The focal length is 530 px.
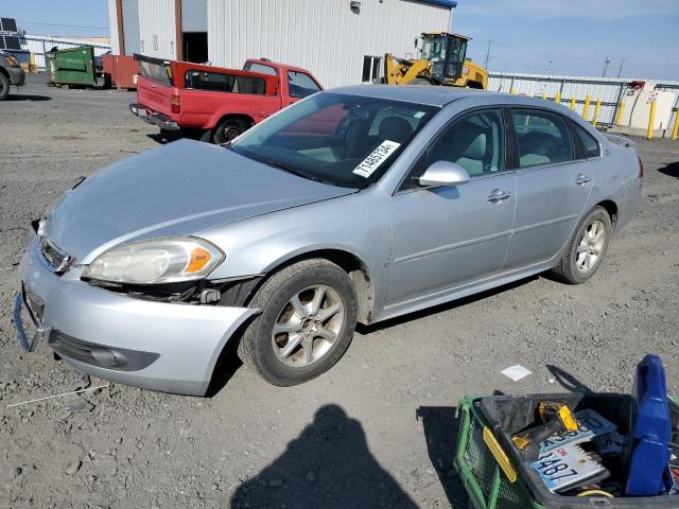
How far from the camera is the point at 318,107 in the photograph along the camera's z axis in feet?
13.1

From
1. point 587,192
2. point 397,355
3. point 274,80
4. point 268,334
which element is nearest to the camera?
point 268,334

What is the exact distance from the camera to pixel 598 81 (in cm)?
2411

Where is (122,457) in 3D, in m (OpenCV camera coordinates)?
(-0.98, 0.92, 2.38)

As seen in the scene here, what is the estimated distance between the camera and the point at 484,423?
2.12 m

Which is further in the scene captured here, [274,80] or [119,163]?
[274,80]

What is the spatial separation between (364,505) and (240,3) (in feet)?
77.3

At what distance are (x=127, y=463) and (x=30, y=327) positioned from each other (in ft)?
3.39

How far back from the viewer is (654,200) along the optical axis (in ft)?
27.9

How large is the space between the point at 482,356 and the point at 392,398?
826 mm

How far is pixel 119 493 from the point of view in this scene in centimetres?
219

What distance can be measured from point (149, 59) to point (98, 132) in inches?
87.3

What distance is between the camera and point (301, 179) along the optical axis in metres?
3.10

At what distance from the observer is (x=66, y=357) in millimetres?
2484

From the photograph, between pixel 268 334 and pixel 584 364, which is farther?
pixel 584 364

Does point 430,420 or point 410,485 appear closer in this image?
point 410,485

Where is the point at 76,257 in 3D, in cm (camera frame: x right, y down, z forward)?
(-123, 1, 247)

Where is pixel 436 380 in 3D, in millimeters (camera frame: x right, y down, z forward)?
(583, 755, 3166)

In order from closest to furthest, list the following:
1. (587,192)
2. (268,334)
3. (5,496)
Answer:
(5,496)
(268,334)
(587,192)

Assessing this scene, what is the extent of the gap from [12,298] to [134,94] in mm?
22138

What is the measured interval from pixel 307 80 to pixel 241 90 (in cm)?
198

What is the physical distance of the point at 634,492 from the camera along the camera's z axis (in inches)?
72.3

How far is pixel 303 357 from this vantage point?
115 inches
